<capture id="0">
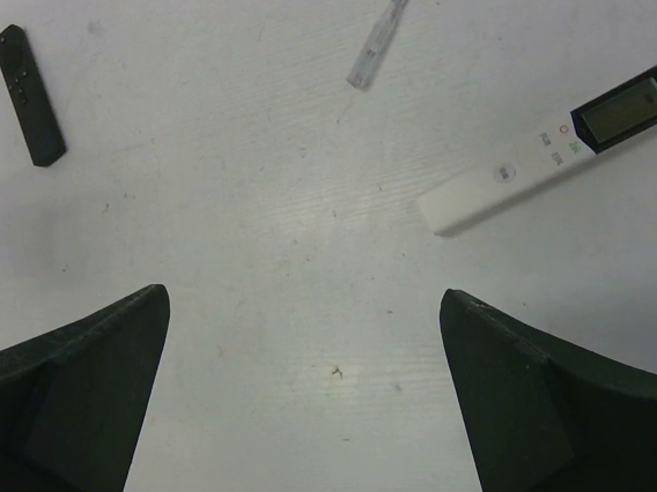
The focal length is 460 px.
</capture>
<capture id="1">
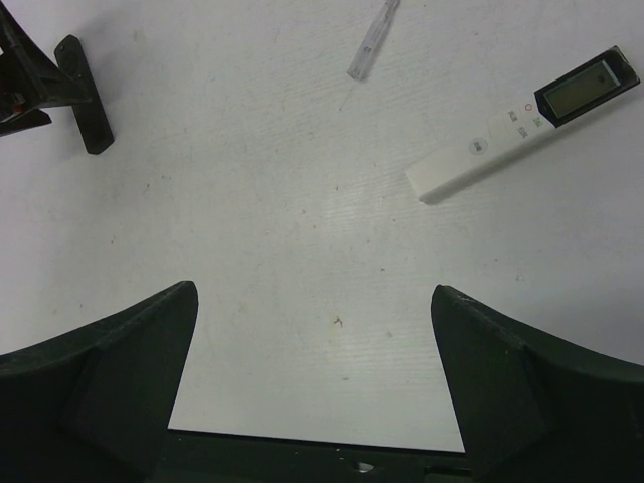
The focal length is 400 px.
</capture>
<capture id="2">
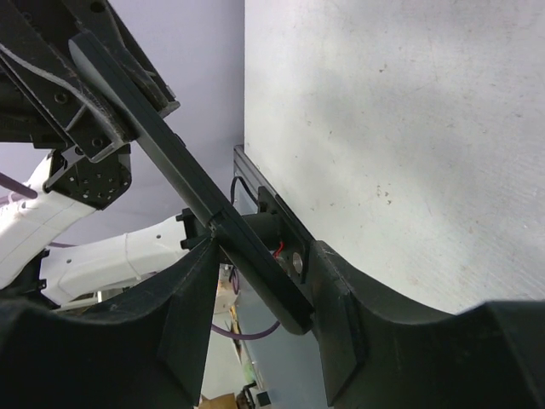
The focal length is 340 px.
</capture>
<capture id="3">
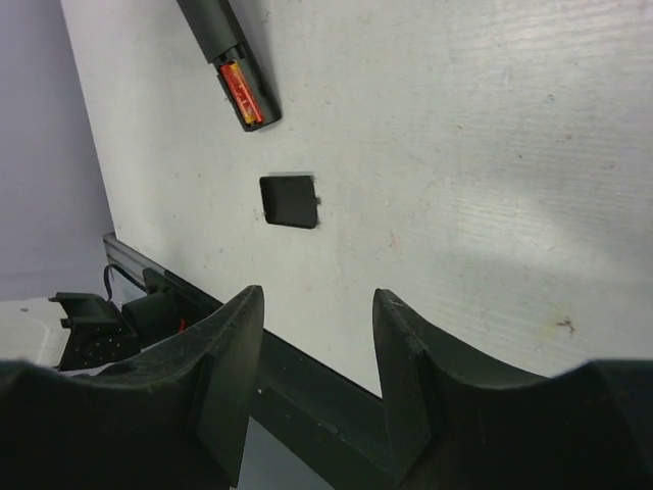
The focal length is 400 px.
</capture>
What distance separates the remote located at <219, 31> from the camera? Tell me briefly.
About 27.3 centimeters.
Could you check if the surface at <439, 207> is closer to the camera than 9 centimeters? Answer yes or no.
no
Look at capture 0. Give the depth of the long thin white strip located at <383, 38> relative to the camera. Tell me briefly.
Around 31.9 centimeters.
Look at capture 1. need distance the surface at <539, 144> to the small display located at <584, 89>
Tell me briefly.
Around 4.4 centimeters, point to point.
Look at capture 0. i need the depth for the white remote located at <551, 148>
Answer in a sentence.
The camera is 26.2 centimeters from the white remote located at <551, 148>.
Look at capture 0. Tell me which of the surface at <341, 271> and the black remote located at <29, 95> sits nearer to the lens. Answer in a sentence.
Pretty sure it's the surface at <341, 271>.
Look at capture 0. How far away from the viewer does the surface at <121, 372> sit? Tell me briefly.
10.9 centimeters.
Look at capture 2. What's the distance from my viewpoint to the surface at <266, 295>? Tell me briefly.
Maybe 13.9 centimeters.
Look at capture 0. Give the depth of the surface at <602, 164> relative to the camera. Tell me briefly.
Looks like 27.5 centimeters.
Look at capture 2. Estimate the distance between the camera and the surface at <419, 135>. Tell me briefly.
24.1 centimeters or so.
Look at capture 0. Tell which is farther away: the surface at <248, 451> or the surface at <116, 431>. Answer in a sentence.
The surface at <248, 451> is the farther one.
